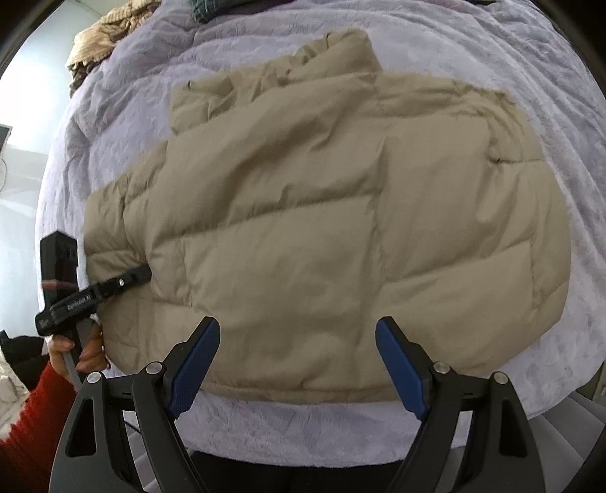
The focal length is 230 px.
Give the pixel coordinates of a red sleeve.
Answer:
(34,409)

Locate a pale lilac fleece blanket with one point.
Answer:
(567, 113)

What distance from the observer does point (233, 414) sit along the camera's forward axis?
0.181m

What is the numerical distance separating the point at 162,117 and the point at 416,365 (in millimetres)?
389

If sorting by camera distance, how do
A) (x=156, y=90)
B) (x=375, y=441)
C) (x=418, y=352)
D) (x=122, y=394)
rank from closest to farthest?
1. (x=122, y=394)
2. (x=418, y=352)
3. (x=375, y=441)
4. (x=156, y=90)

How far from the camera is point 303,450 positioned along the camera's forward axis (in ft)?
0.524

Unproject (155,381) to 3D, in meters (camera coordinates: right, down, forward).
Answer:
(-0.048, 0.042, 0.058)

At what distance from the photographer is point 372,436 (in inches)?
5.78

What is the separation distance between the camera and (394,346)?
8.5 centimetres

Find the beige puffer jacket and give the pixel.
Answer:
[322, 228]

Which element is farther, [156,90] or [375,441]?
[156,90]

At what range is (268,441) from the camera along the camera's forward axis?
0.170m

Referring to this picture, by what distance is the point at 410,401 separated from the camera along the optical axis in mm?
62

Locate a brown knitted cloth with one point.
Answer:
(102, 34)

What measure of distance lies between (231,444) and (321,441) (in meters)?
0.105

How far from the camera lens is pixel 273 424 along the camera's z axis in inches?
6.70

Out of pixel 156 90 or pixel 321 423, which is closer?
pixel 321 423

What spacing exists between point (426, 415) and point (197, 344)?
0.089 metres

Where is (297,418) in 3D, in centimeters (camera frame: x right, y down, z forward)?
(0.0, 14.2, 16.5)

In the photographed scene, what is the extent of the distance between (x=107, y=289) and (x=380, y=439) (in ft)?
1.031

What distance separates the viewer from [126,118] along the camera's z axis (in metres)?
0.312
